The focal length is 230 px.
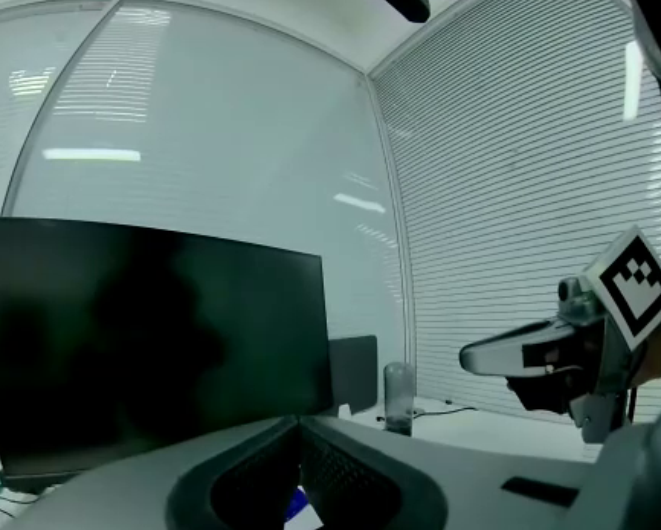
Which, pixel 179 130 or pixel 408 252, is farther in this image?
pixel 408 252

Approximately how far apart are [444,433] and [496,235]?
0.608m

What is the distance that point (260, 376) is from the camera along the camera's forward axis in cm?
36.6

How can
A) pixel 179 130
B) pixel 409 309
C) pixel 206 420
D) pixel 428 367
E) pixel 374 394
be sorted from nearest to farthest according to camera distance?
pixel 206 420 < pixel 179 130 < pixel 374 394 < pixel 428 367 < pixel 409 309

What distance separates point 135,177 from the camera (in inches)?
17.45

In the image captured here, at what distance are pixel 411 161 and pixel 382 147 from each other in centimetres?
17.7

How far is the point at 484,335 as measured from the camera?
2.165ft

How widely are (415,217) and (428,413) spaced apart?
28.61 inches

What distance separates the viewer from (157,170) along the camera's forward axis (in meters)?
0.482

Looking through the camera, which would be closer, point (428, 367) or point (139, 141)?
point (139, 141)

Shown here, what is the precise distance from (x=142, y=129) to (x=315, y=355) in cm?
74.7

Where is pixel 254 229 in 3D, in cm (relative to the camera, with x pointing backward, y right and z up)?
(-60.7, -20.5, 10.0)

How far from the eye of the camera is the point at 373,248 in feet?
2.838

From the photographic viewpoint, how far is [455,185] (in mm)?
809

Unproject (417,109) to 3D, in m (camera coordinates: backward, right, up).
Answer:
(-0.958, 0.401, 0.711)

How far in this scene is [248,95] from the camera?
699 mm

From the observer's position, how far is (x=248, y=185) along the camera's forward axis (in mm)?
624

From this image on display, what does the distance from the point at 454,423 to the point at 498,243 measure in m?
0.560

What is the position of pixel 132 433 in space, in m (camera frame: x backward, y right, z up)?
(-0.190, -0.267, -0.221)

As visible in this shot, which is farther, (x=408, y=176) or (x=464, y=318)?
(x=408, y=176)

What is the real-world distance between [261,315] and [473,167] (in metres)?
0.854

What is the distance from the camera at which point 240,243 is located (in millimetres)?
408

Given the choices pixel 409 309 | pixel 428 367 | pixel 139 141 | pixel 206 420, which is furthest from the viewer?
pixel 409 309
